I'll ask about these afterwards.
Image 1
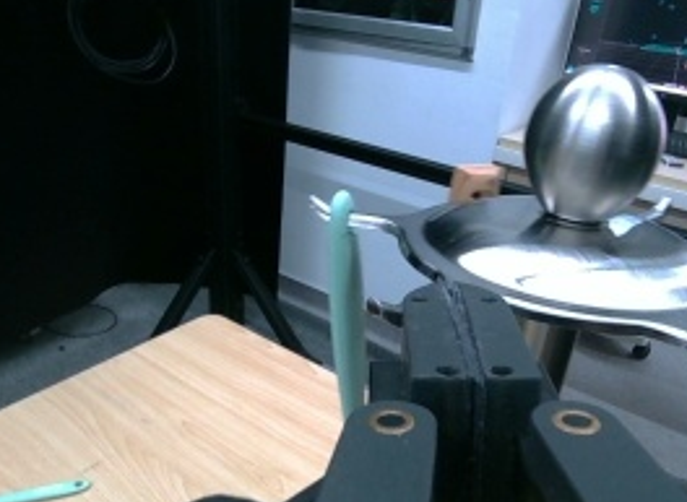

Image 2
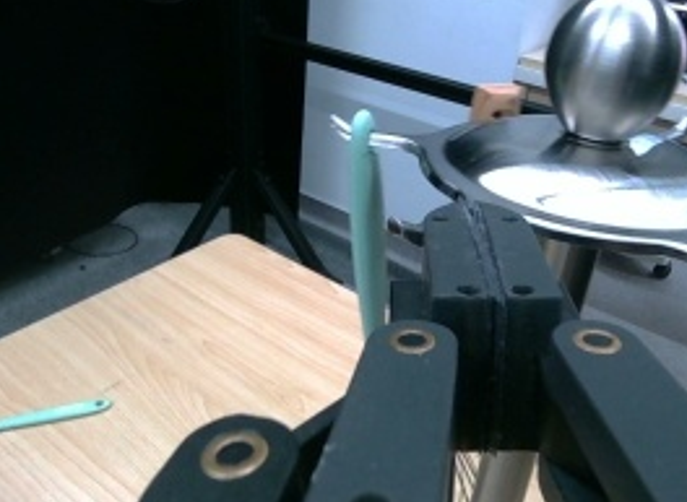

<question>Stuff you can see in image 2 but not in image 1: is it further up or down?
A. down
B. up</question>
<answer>A</answer>
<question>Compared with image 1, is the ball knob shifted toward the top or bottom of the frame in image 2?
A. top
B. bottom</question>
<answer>A</answer>
